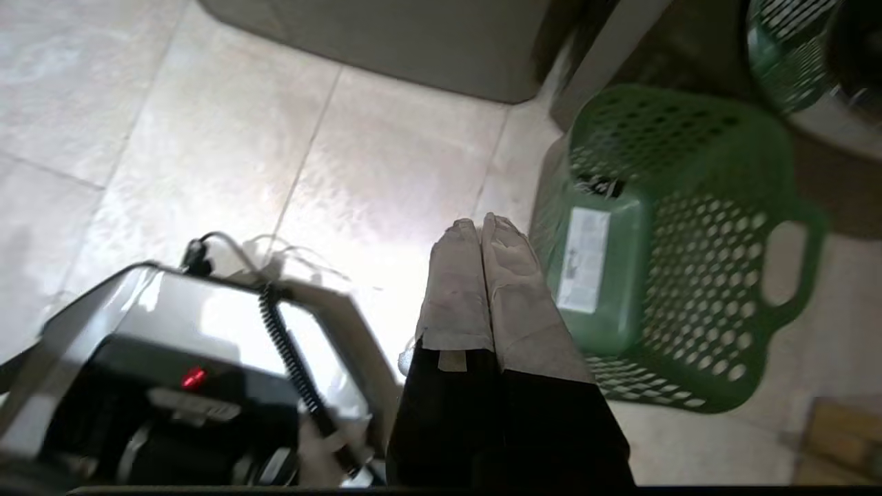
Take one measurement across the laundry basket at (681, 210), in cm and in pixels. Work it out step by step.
Real size ≈ 40.6 cm
Endpoints: (649, 404), (700, 95)
Size in the image = sqrt((700 - 649)^2 + (404 - 95)^2) = 313 px
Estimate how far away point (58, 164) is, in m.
0.89
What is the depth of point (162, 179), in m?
0.88
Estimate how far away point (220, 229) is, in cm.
87.2
